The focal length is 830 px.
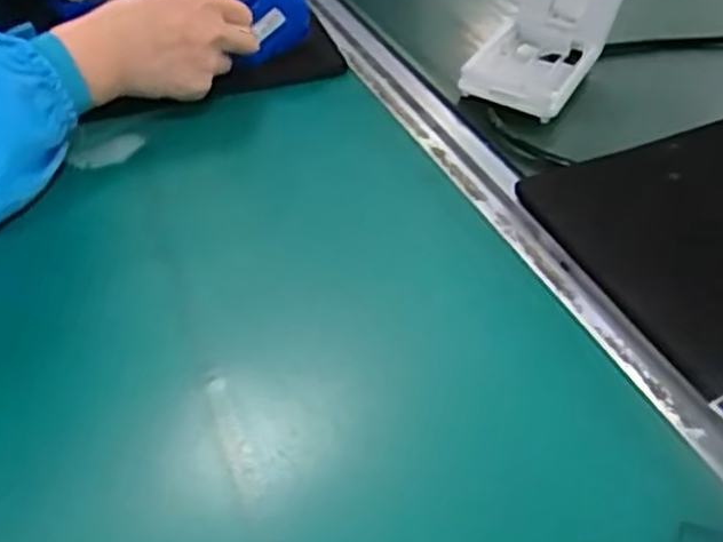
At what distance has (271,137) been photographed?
58.4 centimetres

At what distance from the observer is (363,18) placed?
2.397 ft

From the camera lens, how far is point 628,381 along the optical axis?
0.386 meters

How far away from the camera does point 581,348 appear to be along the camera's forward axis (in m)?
0.408

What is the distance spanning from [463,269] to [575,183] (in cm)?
9.2

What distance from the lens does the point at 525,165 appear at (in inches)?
20.88

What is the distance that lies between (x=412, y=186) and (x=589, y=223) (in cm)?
11.7

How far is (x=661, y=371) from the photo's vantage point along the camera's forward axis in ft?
1.248

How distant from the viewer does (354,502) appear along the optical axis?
0.455 m

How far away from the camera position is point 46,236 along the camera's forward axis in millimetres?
512

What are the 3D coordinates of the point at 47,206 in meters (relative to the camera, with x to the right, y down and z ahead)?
(-0.191, -0.040, 0.527)

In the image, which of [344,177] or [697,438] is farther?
[344,177]

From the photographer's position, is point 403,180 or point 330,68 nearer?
point 403,180

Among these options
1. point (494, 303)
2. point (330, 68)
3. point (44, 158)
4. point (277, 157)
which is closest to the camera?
point (494, 303)

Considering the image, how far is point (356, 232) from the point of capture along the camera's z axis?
1.735ft

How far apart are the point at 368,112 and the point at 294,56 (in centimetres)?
7.9

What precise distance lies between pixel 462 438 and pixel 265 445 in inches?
4.41

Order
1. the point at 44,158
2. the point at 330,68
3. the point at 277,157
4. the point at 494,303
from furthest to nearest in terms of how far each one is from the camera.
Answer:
1. the point at 330,68
2. the point at 277,157
3. the point at 44,158
4. the point at 494,303

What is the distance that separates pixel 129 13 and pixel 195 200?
5.03 inches

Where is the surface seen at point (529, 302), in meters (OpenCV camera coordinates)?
(0.089, 0.017, 0.439)

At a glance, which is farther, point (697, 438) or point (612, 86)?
point (612, 86)

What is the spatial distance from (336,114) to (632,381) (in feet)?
1.006

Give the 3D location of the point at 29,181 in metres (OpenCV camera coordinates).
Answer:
(-0.194, -0.053, 0.507)
